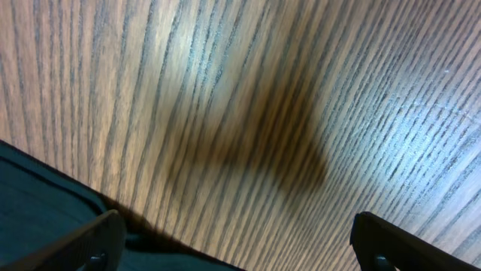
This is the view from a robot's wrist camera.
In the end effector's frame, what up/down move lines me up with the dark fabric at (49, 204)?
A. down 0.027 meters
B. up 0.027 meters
A. down 0.027 meters

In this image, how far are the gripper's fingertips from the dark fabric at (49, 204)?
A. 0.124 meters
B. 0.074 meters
A. 0.124 meters

